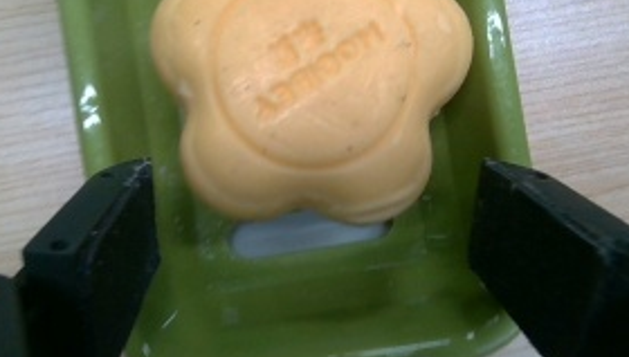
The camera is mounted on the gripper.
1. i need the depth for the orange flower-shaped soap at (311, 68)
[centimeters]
7.4cm
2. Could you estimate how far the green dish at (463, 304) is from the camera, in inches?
4.3in
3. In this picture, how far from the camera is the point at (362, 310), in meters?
0.120m
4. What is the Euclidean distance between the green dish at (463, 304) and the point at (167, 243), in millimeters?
70mm
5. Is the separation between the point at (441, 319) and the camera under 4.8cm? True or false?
False
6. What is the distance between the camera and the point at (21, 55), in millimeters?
133mm
